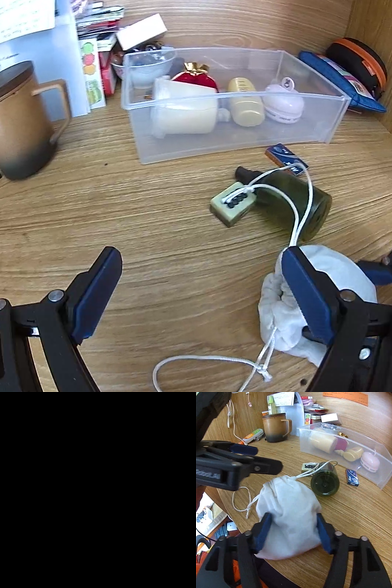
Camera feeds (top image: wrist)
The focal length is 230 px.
### Is the point at [213, 31] nearer to the point the photo was taken from than the point at [150, 369]? Yes or no?
No

### Seen from the camera, which is farther off, the blue pencil case @ [341, 81] or the point at [211, 360]?
The blue pencil case @ [341, 81]

### How much depth separates the point at [254, 271] from the orange-trimmed case @ [363, 62]?
12.0 centimeters

### How far into the scene is the point at [141, 281], counting from the camera?
15.5 centimeters

### At what distance from the camera does the point at [50, 215] appear?
18.4 centimeters

